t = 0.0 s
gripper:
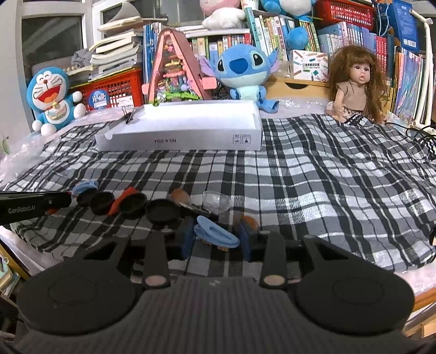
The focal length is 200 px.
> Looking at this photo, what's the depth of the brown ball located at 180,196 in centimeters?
21.0
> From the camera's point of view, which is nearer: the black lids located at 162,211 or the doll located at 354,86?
black lids
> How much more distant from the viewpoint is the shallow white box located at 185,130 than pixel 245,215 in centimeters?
10.4
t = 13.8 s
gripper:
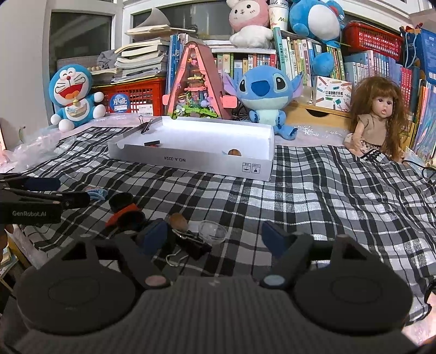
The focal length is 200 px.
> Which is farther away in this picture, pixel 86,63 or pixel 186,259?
pixel 86,63
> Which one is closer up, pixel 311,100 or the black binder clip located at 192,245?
black binder clip located at 192,245
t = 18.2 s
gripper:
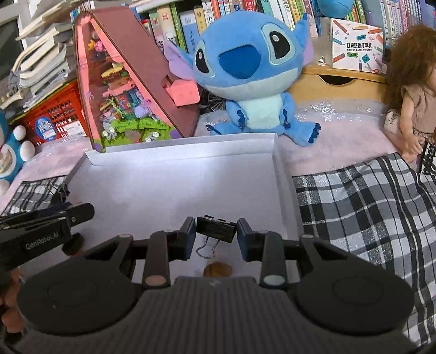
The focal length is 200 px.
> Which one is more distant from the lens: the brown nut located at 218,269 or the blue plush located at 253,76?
blue plush
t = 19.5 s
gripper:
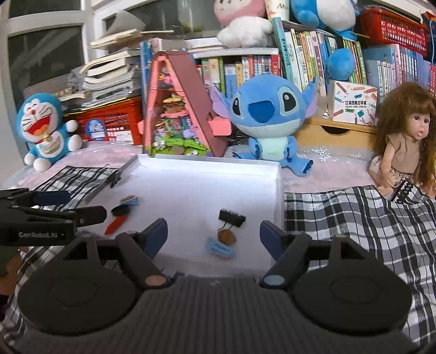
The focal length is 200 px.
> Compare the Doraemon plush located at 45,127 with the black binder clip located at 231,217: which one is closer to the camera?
black binder clip
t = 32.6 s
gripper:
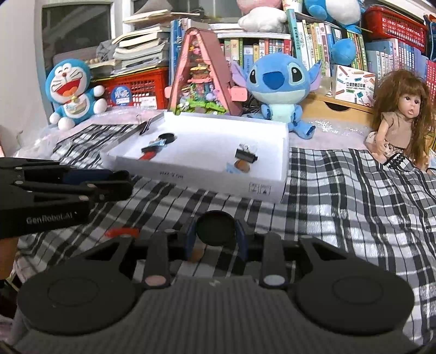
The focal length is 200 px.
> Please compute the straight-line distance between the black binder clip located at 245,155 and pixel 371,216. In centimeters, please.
21.8
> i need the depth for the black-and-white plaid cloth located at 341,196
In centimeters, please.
24.1
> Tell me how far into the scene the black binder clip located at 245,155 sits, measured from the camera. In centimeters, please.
32.7
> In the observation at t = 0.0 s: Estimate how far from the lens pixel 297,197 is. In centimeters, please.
21.1
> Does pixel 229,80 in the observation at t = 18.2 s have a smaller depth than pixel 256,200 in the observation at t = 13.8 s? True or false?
True.
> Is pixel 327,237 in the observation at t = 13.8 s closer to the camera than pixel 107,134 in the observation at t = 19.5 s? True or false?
True.
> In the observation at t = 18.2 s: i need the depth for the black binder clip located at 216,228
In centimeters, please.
13.7
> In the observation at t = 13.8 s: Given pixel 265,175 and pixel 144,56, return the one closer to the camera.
pixel 265,175
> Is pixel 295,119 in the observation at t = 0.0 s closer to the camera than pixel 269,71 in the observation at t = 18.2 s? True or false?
False.
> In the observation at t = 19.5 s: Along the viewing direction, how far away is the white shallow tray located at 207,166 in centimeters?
38.5
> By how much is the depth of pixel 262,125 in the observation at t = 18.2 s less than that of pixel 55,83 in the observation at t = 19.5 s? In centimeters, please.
25.7
